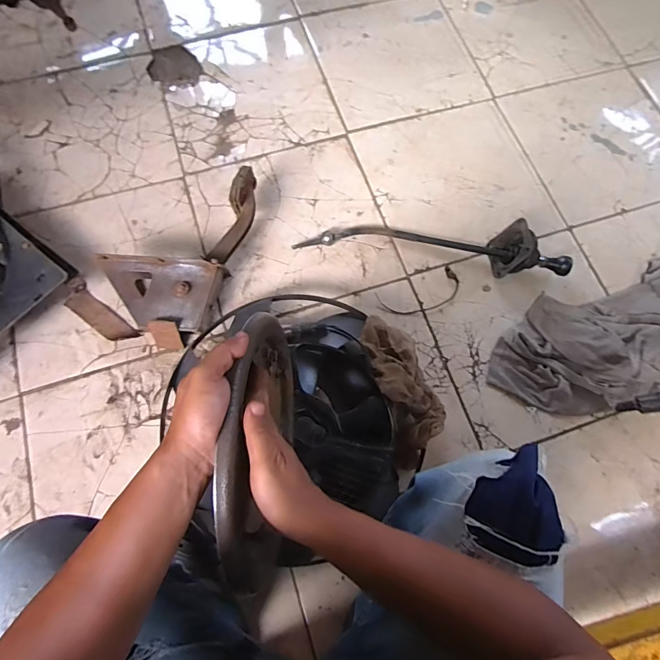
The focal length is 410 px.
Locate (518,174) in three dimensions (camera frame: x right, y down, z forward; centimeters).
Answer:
(44.2, -36.5, 96.7)

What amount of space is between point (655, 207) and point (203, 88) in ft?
3.631

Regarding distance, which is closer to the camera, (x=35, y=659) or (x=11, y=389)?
(x=35, y=659)

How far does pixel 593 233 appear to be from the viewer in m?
0.929

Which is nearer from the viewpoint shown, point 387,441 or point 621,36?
point 387,441

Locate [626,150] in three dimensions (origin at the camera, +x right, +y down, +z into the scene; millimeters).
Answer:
(723, -438, 1006)

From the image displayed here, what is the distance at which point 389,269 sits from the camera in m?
0.889

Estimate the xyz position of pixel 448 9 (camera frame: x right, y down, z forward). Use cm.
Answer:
(31.5, -85.5, 109.8)

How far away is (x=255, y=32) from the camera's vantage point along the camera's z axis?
1.066 m

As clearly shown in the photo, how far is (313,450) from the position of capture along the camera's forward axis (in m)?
0.634

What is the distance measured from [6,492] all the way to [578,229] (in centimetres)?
123.8

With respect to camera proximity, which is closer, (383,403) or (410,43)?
(383,403)

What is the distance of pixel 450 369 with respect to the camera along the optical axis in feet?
2.711

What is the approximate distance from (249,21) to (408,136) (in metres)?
0.541

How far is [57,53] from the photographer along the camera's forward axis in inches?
40.20

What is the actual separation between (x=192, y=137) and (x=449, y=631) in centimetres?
103.4

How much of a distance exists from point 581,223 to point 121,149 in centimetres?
107.0

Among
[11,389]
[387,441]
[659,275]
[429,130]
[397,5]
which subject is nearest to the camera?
[387,441]

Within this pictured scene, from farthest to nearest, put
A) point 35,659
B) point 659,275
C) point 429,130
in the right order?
point 429,130, point 659,275, point 35,659

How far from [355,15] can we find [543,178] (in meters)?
0.651

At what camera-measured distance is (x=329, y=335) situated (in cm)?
78.7

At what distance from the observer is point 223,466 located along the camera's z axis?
1.119 feet

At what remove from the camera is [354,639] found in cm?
42.9
